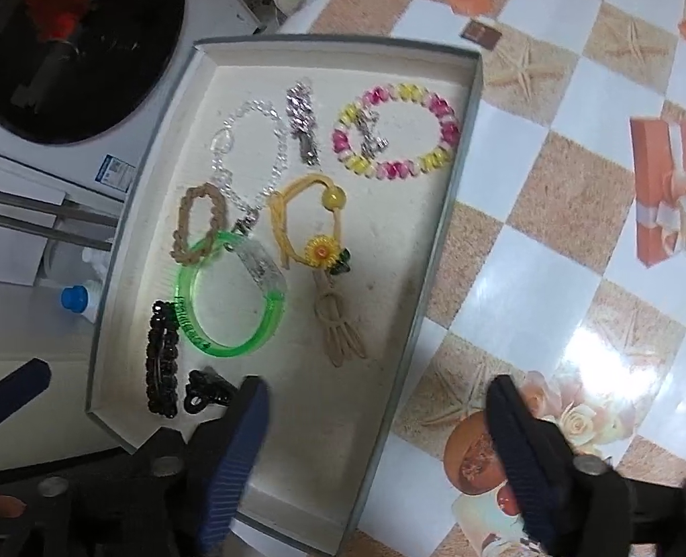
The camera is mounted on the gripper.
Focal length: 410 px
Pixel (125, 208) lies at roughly 0.261 metres from the camera.
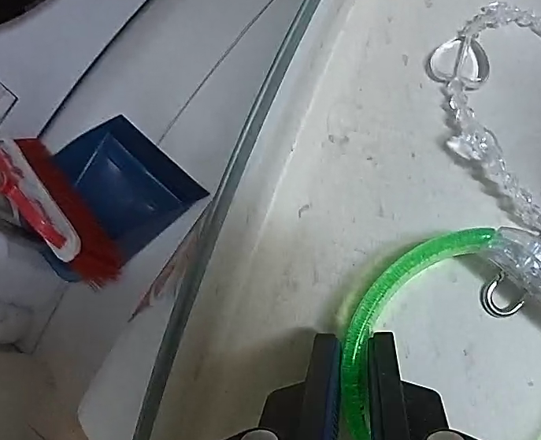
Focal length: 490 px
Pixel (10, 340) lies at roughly 0.733 metres from the camera.
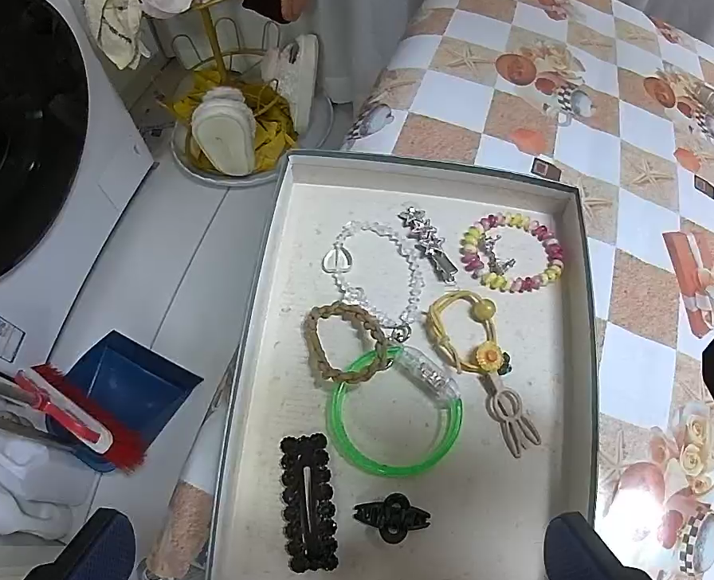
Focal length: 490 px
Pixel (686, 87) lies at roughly 0.456 metres from the camera.
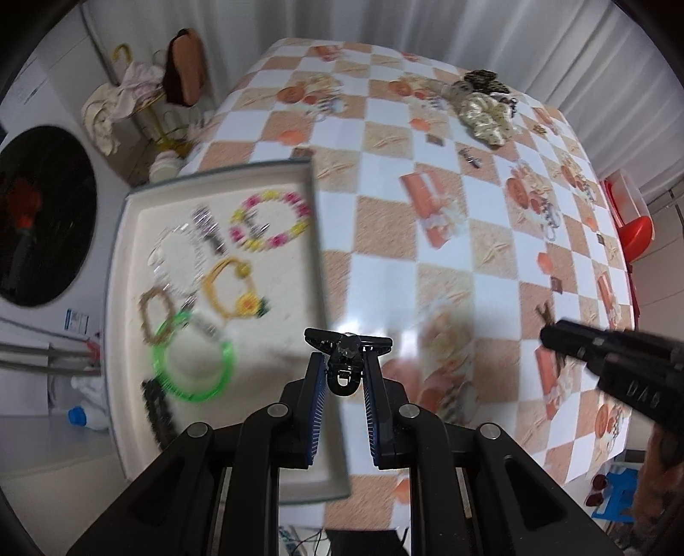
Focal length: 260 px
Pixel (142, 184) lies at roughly 0.851 metres from the camera.
